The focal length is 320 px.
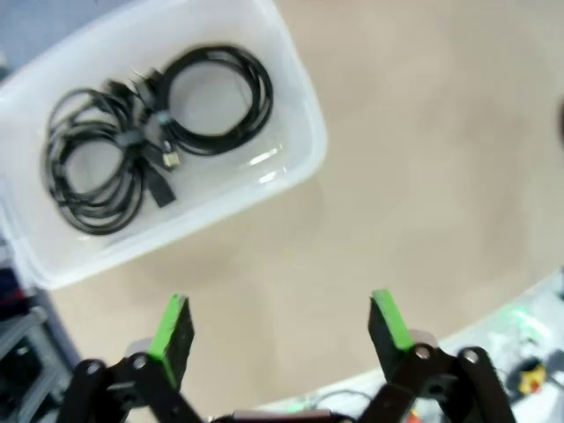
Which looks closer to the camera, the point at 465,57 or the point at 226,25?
the point at 226,25

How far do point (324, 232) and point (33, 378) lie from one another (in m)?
1.566

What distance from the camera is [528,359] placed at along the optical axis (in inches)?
28.00

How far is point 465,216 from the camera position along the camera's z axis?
1.404ft

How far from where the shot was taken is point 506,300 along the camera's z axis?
1.567 ft

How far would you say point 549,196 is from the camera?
0.449 metres

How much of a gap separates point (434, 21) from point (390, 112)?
168 mm

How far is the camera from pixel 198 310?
0.404m

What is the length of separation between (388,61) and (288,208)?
23.4 cm

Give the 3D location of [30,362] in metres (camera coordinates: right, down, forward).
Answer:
(-1.215, 0.705, 1.085)

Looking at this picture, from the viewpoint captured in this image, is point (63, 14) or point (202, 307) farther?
point (63, 14)

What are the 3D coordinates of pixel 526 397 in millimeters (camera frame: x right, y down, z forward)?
(851, 625, 734)

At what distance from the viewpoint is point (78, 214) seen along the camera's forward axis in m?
0.327

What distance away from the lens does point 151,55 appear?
31.5 centimetres

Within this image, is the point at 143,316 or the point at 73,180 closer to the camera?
the point at 73,180

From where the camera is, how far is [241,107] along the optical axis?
351 millimetres

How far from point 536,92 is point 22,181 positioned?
2.581 ft

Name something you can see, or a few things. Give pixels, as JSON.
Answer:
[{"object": "bin", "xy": [300, 109]}]
